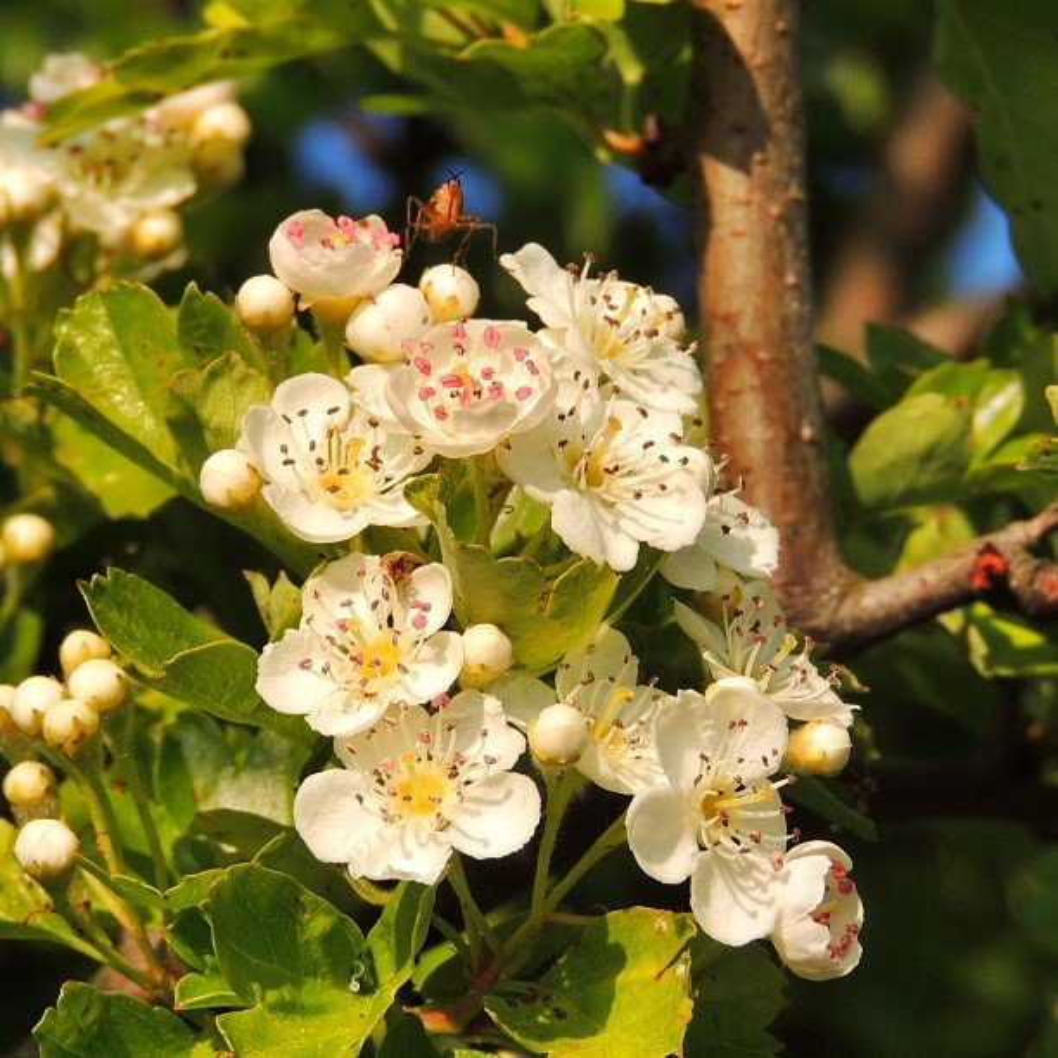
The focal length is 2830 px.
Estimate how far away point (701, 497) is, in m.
0.19
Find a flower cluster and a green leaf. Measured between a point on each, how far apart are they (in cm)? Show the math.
Flower cluster: at (590, 510), depth ≈ 18.7 cm
Green leaf: at (184, 652), depth ≈ 18.5 cm
Difference in the image plane ≈ 2.8 cm
Depth difference = 18.7 - 18.5 = 0.2 cm
Straight-line distance = sqrt(difference in the image plane^2 + depth difference^2) = sqrt(2.8^2 + 0.2^2) = 2.8 cm
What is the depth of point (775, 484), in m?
0.23
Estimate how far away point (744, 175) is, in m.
0.24
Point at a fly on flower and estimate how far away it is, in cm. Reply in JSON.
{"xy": [445, 218], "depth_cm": 22.4}
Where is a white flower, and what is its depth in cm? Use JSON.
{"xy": [718, 809], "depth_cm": 18.8}
